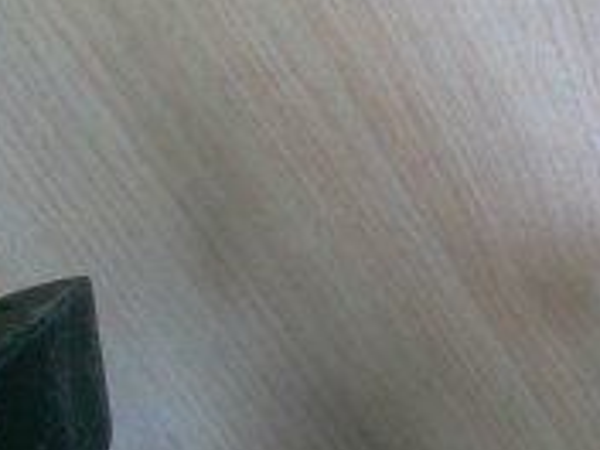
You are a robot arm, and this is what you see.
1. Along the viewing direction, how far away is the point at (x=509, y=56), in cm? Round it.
about 12 centimetres
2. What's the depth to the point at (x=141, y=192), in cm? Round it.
about 13 centimetres
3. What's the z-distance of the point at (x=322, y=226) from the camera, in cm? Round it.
about 13 centimetres
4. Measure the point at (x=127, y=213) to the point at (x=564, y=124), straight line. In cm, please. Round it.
about 7 centimetres
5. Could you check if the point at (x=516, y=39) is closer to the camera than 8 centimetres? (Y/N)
N
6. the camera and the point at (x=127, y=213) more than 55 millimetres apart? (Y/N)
Y
